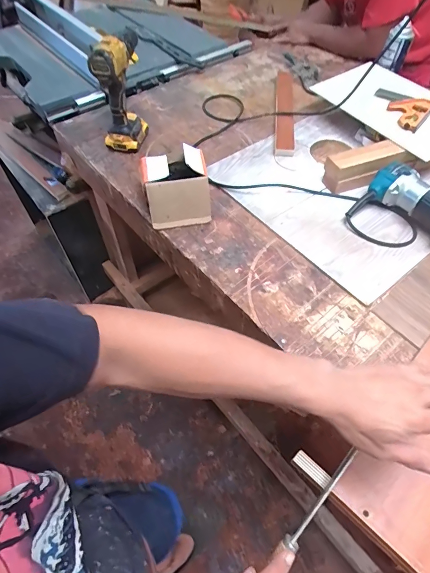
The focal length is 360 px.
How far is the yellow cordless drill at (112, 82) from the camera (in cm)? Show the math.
Endpoints: (111, 34), (124, 152)
Actual size: about 27.7 cm
Size in pixels = sqrt((124 - 111)^2 + (152 - 34)^2) = 119 px
Depth = focal length * actual size / size in pixels = 360 * 27.7 / 119 = 83.8 cm
